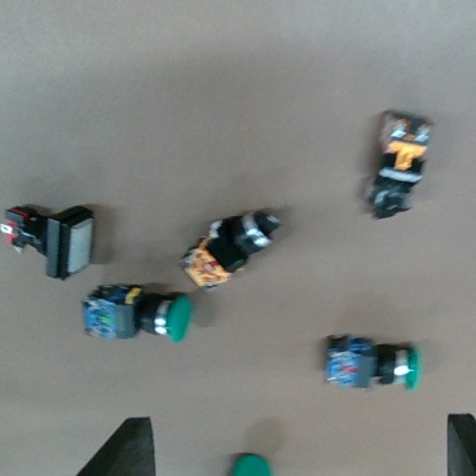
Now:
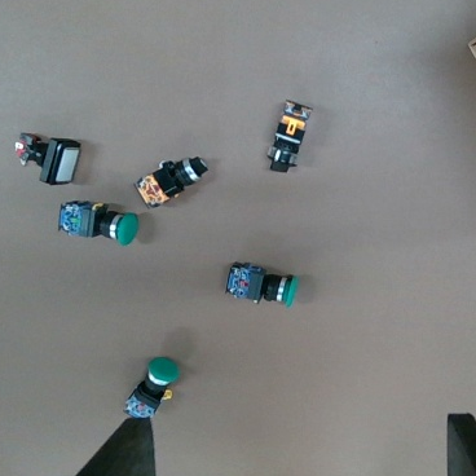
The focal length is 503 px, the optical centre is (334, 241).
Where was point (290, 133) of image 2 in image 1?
[402, 167]
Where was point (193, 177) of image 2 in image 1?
[261, 243]
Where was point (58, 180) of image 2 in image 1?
[72, 270]
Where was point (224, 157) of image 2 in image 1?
[300, 202]
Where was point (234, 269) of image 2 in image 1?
[333, 354]
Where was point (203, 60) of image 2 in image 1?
[251, 64]
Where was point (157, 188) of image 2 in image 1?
[214, 265]
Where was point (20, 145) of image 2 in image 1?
[7, 228]
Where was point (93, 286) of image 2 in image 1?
[146, 386]
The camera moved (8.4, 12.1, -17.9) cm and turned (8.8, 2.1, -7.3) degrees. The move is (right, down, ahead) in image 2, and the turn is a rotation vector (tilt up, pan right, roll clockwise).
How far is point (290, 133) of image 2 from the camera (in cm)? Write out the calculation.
Same point in image 1: (402, 167)
Lens distortion: small
With the camera's turn undone = (402, 167) rotated by (-8.8, -2.1, 7.3) degrees = (387, 253)
Disparity in y = 253 - 133 = 120 px
Pixels from centre = 253 - 241 = 12 px
Depth = (focal length * move down - pixels from centre * move ahead) / disparity = (503 * 12.1 - 12 * (-17.9)) / 120 = (6086.3 - (-214.8)) / 120 = 6301.1 / 120 = 52.5 cm
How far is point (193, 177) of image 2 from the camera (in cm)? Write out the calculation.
Same point in image 1: (261, 243)
Lens distortion: small
With the camera's turn undone = (261, 243) rotated by (-8.8, -2.1, 7.3) degrees = (237, 310)
Disparity in y = 310 - 177 = 133 px
Pixels from centre = 310 - 241 = 69 px
Depth = (focal length * move down - pixels from centre * move ahead) / disparity = (503 * 12.1 - 69 * (-17.9)) / 133 = (6086.3 - (-1235.1)) / 133 = 7321.4 / 133 = 55.0 cm
